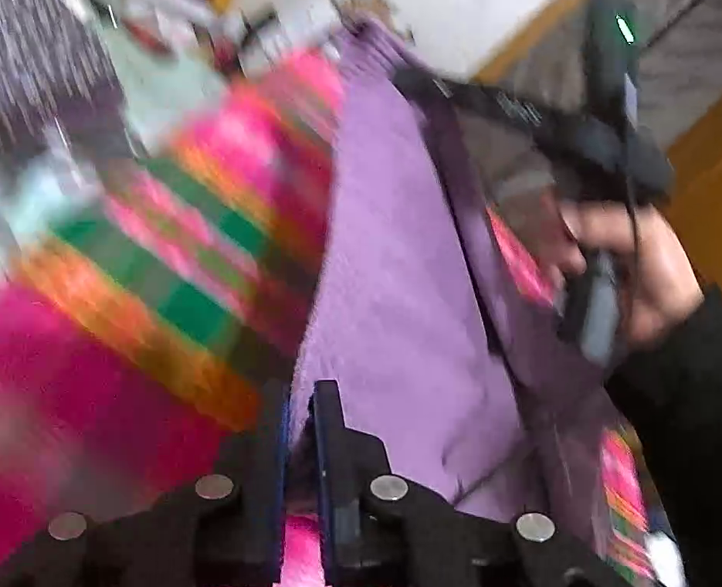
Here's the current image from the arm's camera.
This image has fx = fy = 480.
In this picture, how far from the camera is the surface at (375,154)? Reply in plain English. The surface at (375,154) is at a depth of 26.6 centimeters.
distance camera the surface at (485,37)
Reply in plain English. The z-distance from the camera to the surface at (485,37) is 127.6 centimeters.
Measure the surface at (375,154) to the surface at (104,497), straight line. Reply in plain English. Going straight from the surface at (375,154) to the surface at (104,497) covers 22.2 centimeters.
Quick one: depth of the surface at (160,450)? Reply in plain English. Relative to the camera, the surface at (160,450) sits at a depth of 16.5 centimeters.
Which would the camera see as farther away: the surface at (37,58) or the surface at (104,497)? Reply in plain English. From the camera's viewpoint, the farther of the surface at (37,58) and the surface at (104,497) is the surface at (37,58).
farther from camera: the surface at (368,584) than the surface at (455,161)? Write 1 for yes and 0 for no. 0
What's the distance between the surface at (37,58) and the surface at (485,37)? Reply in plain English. As the crow flies, the surface at (37,58) to the surface at (485,37) is 132.1 centimeters.
